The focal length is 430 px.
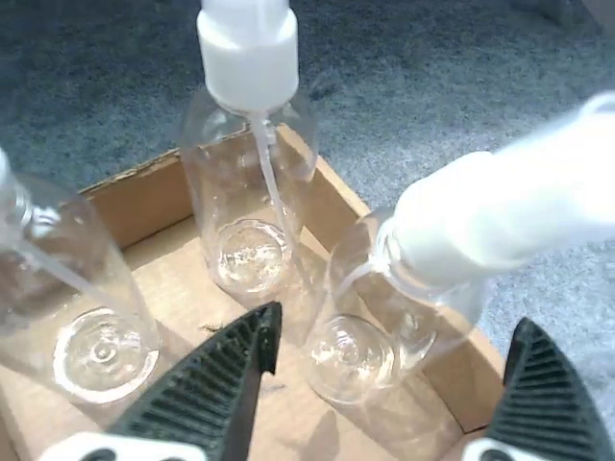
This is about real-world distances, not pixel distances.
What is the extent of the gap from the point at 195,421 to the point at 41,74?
0.778 feet

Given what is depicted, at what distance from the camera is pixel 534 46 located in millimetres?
322

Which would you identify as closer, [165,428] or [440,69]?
[165,428]

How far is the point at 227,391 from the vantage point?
9.2 cm

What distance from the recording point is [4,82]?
0.767 ft

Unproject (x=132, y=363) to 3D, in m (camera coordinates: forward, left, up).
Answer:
(0.170, 0.073, -0.052)

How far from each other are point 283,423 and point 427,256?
4.50 inches

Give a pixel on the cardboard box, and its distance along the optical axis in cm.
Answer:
[144, 198], 18.1 cm

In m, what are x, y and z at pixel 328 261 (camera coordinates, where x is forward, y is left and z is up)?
(0.206, -0.004, -0.015)

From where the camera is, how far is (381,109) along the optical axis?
26.6cm

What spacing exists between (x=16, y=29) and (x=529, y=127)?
31.8cm

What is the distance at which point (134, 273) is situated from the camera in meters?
0.190

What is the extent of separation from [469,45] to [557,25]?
0.092 meters

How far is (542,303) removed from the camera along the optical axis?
0.213 metres

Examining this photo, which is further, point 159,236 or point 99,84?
point 99,84

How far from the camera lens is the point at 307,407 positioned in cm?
17.3

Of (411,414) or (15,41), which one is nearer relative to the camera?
(411,414)

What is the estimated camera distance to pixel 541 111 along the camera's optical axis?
286 mm
